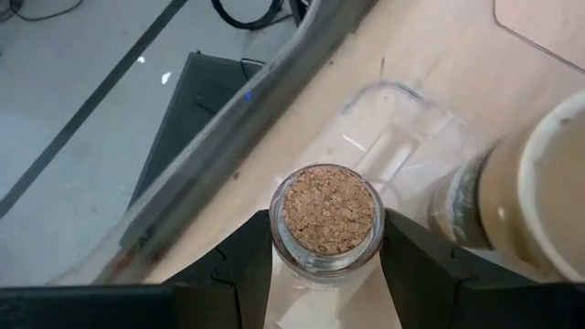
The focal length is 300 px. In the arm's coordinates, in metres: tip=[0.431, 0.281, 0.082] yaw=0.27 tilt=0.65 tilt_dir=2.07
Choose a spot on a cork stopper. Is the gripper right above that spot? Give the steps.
Cork stopper: pixel (330, 215)
Where the gripper would land: (322, 219)
Offset right in the image ~ 0.005 m
Offset up in the image ~ -0.001 m
Image right, in the arm's axes = (cos(yaw), sin(yaw)) = (cos(0.27), sin(0.27)) = (0.964, 0.267)
Image up, in the arm's axes = (-sin(yaw), cos(yaw)) = (-0.267, 0.964)
Move = offset right * image right + offset up * image up = 0.005 * (0.964, 0.267) + (-0.001) * (-0.267, 0.964) = (0.005, 0.000) m
Target = tip + move = (0.431, 0.281) + (0.005, 0.000) = (0.436, 0.281) m
Length of the move = sqrt(0.005**2 + 0.000**2) = 0.005 m
Lined up (within 0.02 m)? 0.005 < 0.02, so yes
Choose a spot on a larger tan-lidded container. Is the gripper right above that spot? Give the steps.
Larger tan-lidded container: pixel (540, 201)
Where the gripper would land: (322, 219)
Offset right in the image ~ 0.051 m
Offset up in the image ~ -0.002 m
Image right, in the arm's axes = (cos(yaw), sin(yaw)) = (cos(0.27), sin(0.27)) = (0.964, 0.267)
Image up, in the arm's axes = (-sin(yaw), cos(yaw)) = (-0.267, 0.964)
Move = offset right * image right + offset up * image up = 0.051 * (0.964, 0.267) + (-0.002) * (-0.267, 0.964) = (0.050, 0.012) m
Target = tip + move = (0.431, 0.281) + (0.050, 0.012) = (0.481, 0.293) m
Length of the move = sqrt(0.050**2 + 0.012**2) = 0.051 m
Lined up (within 0.02 m)? 0.051 >= 0.02, so no
